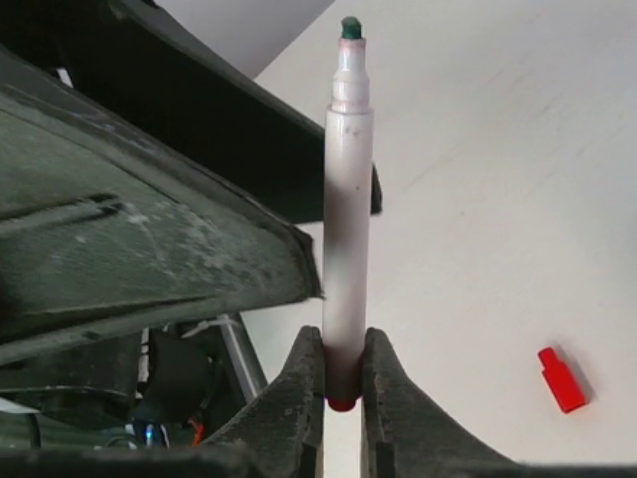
camera-nearest of pixel x=351, y=439 and pixel x=262, y=341: pixel x=351, y=439
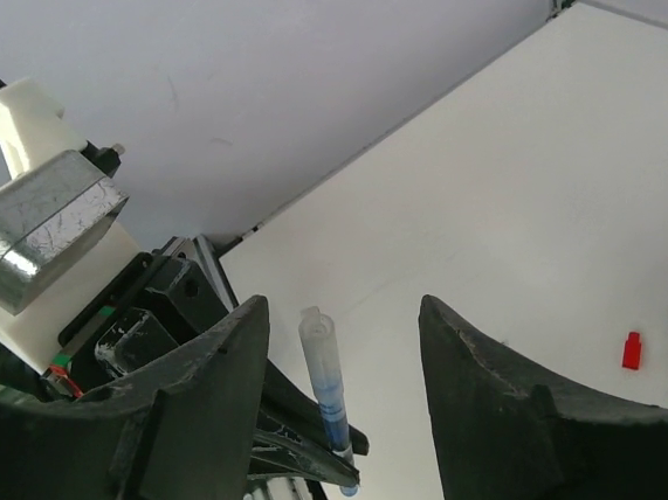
camera-nearest of pixel x=85, y=444 and pixel x=181, y=208: pixel x=85, y=444
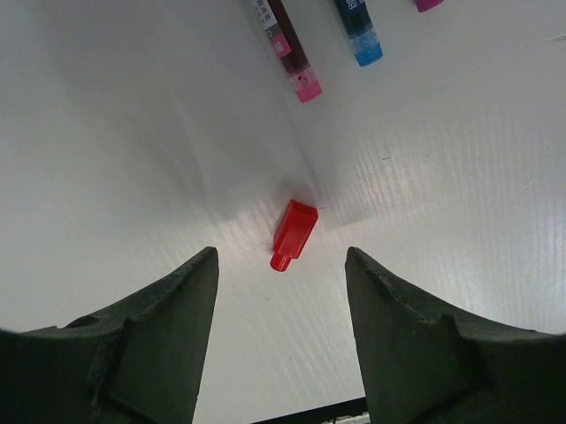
camera-nearest of pixel x=349, y=84 and pixel x=449, y=357: pixel x=449, y=357
